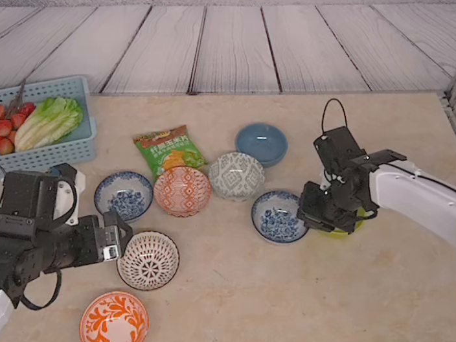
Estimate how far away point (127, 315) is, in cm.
85.7
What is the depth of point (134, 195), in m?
1.031
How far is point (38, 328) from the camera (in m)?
0.865
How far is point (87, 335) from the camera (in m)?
0.823
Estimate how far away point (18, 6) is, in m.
1.080
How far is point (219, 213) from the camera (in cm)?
101.7
